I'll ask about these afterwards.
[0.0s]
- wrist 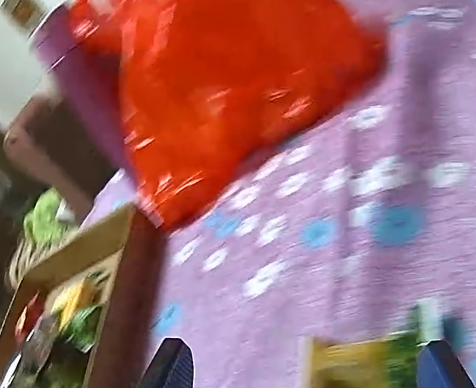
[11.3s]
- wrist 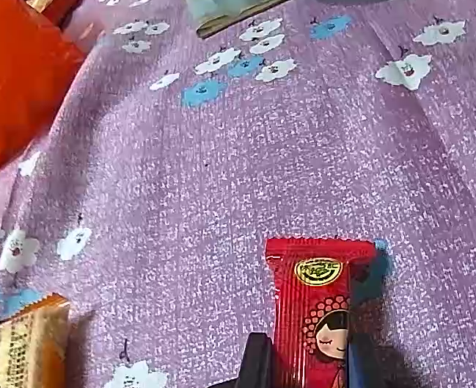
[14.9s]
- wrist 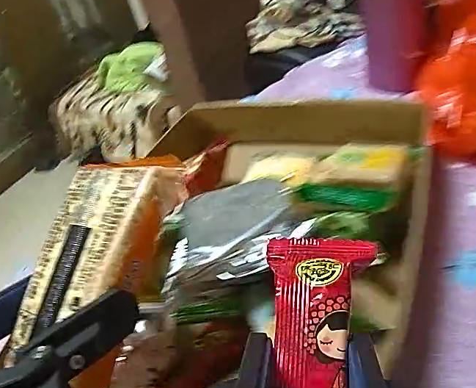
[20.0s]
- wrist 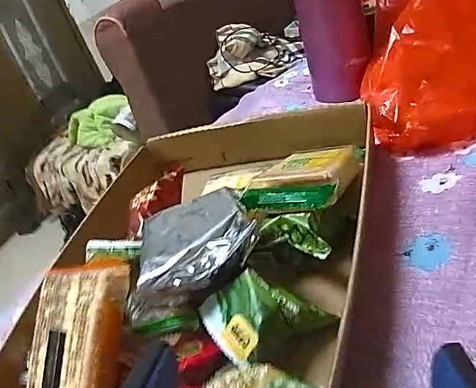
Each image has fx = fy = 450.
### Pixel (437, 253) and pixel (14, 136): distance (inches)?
Roughly 128.4 inches

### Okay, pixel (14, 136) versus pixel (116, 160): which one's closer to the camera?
Pixel (116, 160)

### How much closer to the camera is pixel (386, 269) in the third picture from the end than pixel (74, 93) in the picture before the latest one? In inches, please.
92.4 inches

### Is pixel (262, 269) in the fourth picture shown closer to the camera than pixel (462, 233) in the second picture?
Nope

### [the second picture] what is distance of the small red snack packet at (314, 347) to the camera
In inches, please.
Roughly 4.5 inches

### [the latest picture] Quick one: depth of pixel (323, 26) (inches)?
Roughly 15.6 inches

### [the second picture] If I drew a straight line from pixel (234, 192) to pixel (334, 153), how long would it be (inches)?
Roughly 1.7 inches

